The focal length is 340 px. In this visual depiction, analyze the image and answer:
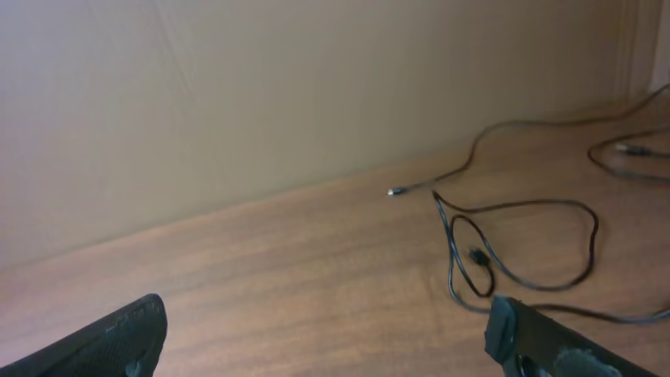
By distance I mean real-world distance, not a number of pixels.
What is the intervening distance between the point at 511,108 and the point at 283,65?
1.310ft

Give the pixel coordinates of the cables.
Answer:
(478, 257)

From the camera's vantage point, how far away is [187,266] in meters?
0.506

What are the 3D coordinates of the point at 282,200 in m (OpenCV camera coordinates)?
(-0.089, 0.023, 0.616)

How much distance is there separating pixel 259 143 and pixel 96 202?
0.347m

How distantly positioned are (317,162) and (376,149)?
0.110m

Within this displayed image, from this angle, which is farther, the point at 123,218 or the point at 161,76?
the point at 123,218

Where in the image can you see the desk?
(293, 273)

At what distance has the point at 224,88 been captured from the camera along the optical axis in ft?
1.856

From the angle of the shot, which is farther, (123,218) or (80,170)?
(123,218)

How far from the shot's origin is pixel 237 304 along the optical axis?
39.8 cm

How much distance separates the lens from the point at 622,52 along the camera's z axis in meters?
0.551

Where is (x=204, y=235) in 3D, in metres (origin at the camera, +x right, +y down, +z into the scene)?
(-0.218, 0.081, 0.582)

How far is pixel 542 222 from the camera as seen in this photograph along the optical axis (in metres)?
0.371

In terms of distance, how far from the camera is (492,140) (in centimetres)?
58.0

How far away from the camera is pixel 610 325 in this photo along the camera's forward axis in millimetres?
253

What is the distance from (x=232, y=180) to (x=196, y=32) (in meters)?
0.257

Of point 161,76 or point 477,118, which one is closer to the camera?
point 161,76

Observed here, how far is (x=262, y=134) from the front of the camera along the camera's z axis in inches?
23.72
